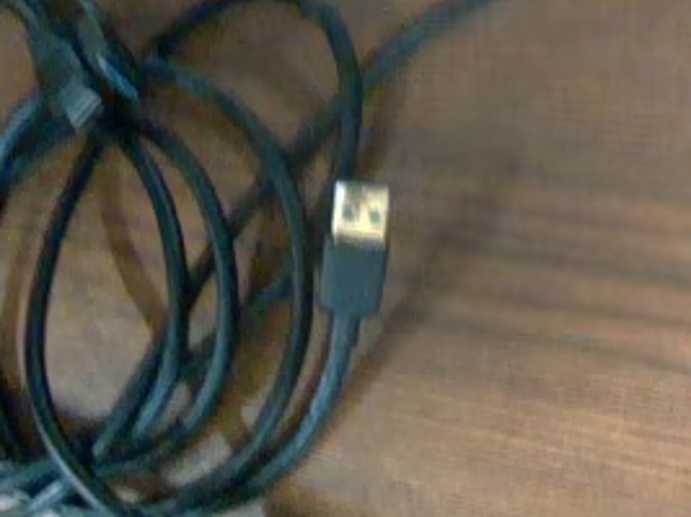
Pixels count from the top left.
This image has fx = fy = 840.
Query: distance camera the spot at pixel (278, 479)
[a] 217 mm
[b] 327 mm
Result: a
Query: Tell me the distance between the spot at pixel (454, 135) and the spot at pixel (477, 200).
Result: 19 mm.
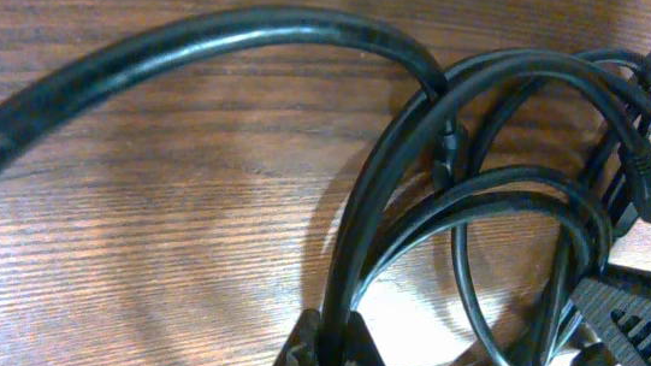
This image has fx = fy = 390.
Query: distance camera the spot at pixel (353, 258)
[a] 82 mm
[b] 180 mm
Result: a
Query: Tell me the distance between the spot at pixel (136, 343) and the spot at pixel (40, 151).
[a] 125 mm
[b] 258 mm
[c] 61 mm
Result: c
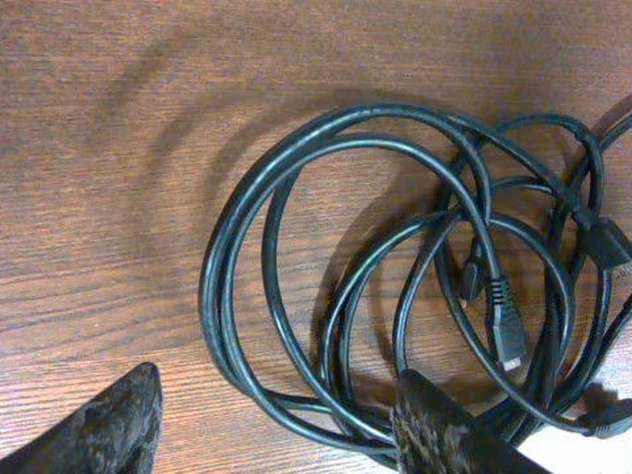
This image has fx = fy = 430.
Query: distance camera the spot at pixel (100, 435)
[a] 97 mm
[b] 60 mm
Result: b
Query: Tell me the distance between the spot at pixel (257, 316) and the spot at pixel (70, 113).
[a] 55 mm
[b] 28 mm
[c] 111 mm
Result: c
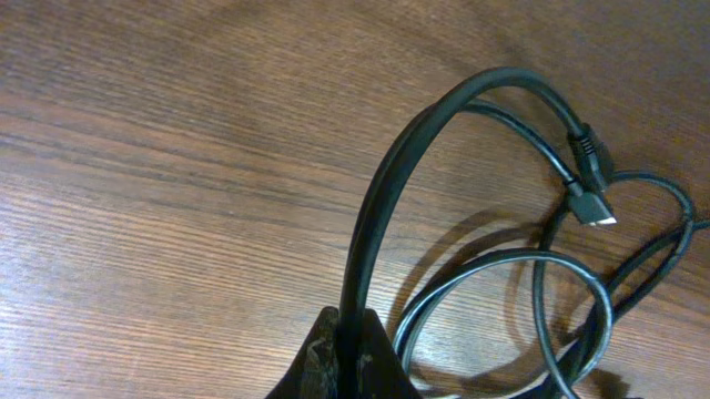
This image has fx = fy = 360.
Query: distance camera the spot at pixel (467, 59)
[a] 37 mm
[b] 163 mm
[c] 100 mm
[d] 61 mm
Result: b
Query: Tell me the distance between the spot at pixel (356, 23) and the spot at pixel (286, 315).
[a] 133 mm
[b] 259 mm
Result: a
